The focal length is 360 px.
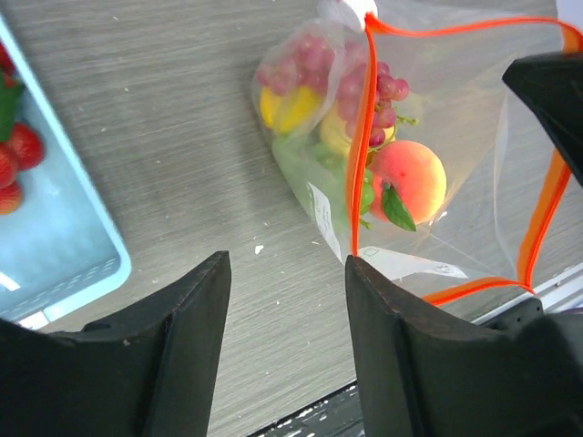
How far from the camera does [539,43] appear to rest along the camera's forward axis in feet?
1.617

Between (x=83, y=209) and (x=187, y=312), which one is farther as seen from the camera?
(x=83, y=209)

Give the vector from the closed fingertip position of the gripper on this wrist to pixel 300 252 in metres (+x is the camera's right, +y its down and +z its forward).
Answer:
(0.011, 0.019, 0.241)

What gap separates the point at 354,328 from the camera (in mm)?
125

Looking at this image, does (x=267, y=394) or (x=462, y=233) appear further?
(x=462, y=233)

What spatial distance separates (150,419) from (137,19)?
0.357 metres

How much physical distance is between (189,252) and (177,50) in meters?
0.194

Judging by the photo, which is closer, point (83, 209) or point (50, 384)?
point (50, 384)

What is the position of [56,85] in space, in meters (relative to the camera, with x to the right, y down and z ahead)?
(-0.205, -0.117, 0.306)

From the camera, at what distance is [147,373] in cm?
6.4

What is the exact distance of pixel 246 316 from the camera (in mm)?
375

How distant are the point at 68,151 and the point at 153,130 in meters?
0.104

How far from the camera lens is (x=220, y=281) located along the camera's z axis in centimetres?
12.8

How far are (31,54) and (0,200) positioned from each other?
12.9cm

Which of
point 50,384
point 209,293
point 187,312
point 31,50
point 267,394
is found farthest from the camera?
point 267,394

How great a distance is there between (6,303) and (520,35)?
2.185 ft

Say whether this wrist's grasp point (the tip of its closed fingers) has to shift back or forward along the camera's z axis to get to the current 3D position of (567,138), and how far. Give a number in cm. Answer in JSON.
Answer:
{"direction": "forward", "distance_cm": 2.7}

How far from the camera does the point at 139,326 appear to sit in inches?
2.89

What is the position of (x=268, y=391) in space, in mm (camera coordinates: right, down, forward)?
(-26, 188, 388)

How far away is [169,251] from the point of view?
1.134 ft

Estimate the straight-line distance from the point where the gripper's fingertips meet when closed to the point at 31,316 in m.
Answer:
0.202

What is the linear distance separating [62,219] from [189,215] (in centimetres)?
10.9

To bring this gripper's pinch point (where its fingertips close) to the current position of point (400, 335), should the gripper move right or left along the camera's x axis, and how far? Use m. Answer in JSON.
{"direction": "right", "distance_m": 0.025}

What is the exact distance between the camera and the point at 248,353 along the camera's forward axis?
0.378 meters

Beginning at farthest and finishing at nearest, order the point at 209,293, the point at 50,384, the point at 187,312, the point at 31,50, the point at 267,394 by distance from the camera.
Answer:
1. the point at 267,394
2. the point at 31,50
3. the point at 209,293
4. the point at 187,312
5. the point at 50,384

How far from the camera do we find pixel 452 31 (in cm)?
44.1

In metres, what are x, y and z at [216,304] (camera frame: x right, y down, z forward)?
(-0.026, 0.029, 0.122)
